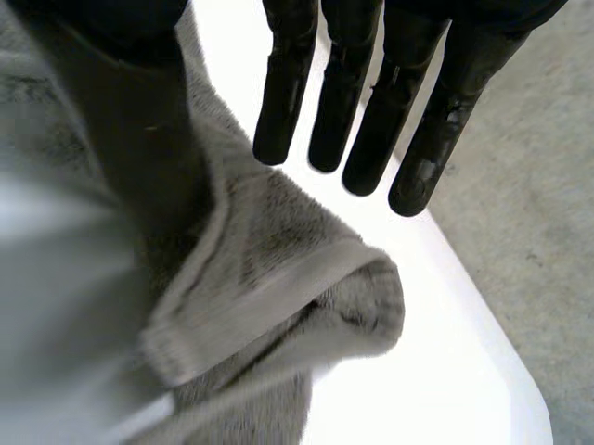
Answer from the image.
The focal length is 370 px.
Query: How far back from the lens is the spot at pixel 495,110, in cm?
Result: Close to 61.1cm.
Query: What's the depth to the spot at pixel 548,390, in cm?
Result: Close to 63.6cm.
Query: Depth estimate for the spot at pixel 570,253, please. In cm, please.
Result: I'd estimate 59.0cm.
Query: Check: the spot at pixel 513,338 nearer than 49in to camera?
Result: Yes.
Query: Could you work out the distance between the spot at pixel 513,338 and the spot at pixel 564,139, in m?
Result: Best guess: 0.352m.
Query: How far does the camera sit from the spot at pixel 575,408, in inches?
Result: Estimated at 24.4in.
